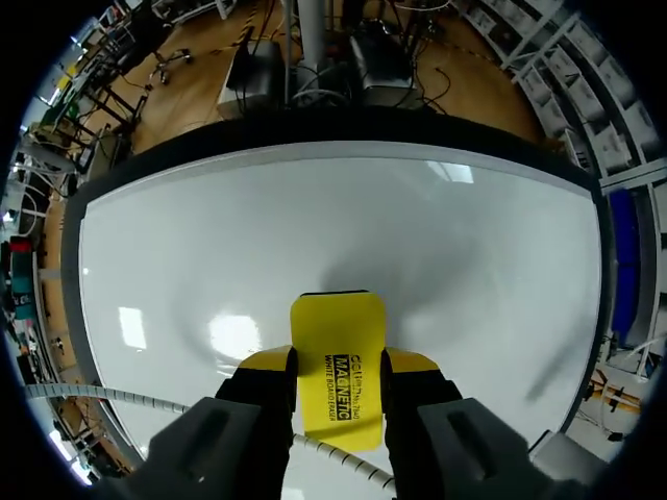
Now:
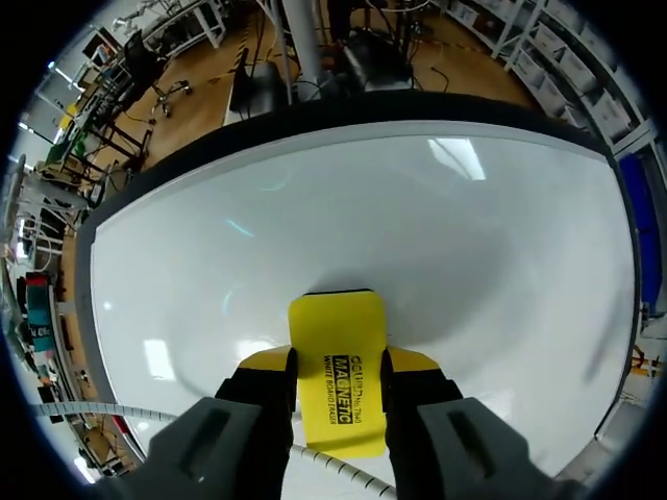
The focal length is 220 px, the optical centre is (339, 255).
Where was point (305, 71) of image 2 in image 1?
[307, 57]
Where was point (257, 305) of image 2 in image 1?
[245, 293]
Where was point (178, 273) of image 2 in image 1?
[174, 258]
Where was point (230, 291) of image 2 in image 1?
[222, 279]
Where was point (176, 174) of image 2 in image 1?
[175, 162]
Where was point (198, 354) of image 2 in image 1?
[188, 332]
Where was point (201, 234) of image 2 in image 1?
[197, 225]
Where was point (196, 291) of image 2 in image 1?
[190, 276]
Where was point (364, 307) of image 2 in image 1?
moved
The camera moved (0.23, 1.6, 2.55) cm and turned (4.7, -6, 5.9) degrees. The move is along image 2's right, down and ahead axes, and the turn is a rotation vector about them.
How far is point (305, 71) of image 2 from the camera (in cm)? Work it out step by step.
Same point in image 1: (307, 57)
Lens distortion: too large to triangulate
Depth ≈ 64.8 cm
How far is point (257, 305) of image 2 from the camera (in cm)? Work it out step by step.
Same point in image 1: (245, 293)
Lens distortion: too large to triangulate
Depth ≈ 13.8 cm
